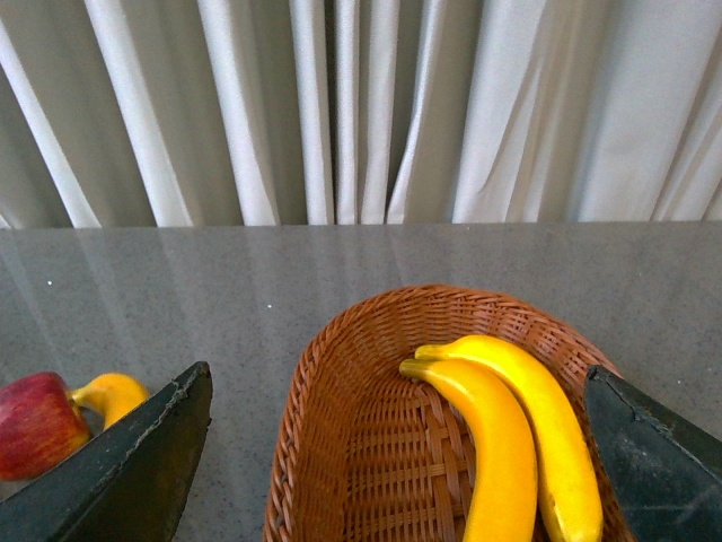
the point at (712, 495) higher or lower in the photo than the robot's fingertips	Lower.
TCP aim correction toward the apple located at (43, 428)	Left 0.230 m and down 0.177 m.
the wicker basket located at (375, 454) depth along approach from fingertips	0.146 m.
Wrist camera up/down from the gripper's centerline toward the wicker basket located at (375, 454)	Down.
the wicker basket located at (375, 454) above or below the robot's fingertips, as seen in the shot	Below.
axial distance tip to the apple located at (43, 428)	0.139 m.
